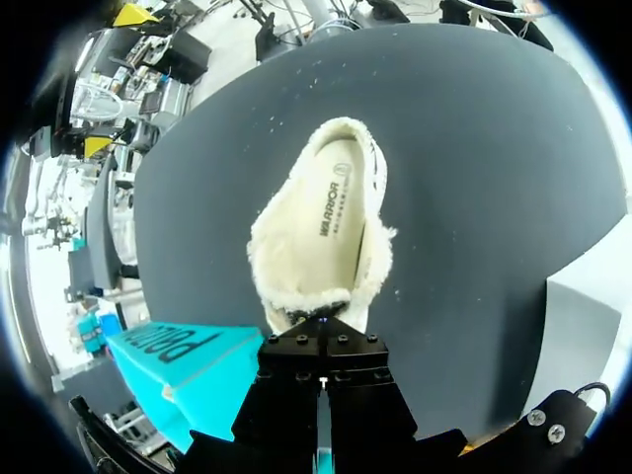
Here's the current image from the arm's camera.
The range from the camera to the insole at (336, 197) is 186 mm.
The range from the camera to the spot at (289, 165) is 231 mm.
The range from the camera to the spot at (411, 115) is 182 mm.
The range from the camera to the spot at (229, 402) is 162 mm.
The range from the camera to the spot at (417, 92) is 176 mm.
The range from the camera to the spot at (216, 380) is 162 mm.
